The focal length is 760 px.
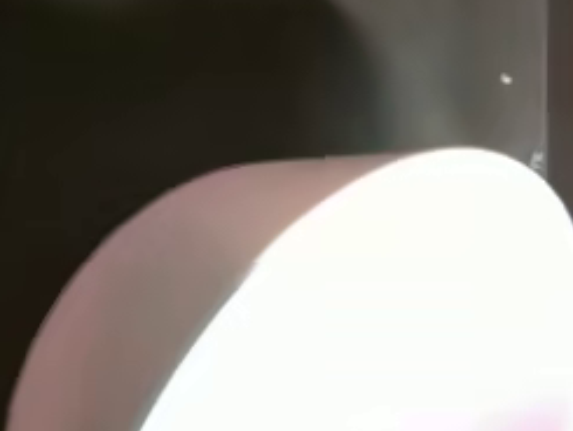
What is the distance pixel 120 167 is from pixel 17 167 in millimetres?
19

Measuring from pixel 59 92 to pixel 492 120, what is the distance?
0.120 m

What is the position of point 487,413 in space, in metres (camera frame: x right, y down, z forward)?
(0.042, 0.042, 0.166)

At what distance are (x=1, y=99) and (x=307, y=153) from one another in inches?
2.61

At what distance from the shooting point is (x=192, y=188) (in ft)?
0.432

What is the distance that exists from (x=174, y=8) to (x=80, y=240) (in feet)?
0.138

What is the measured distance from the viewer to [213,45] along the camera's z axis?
0.135 meters

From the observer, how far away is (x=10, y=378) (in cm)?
12.2

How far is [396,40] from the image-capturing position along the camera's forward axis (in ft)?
0.550

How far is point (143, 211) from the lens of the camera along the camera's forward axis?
0.130 m

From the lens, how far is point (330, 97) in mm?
158

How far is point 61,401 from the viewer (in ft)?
0.343

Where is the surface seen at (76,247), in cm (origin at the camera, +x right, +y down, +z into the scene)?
(-3.6, 0.5, 12.5)

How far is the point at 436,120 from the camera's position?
0.604 ft

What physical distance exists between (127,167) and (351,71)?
0.056 metres

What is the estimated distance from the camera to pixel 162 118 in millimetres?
131

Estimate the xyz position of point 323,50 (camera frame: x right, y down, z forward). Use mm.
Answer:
(7, -32, 153)
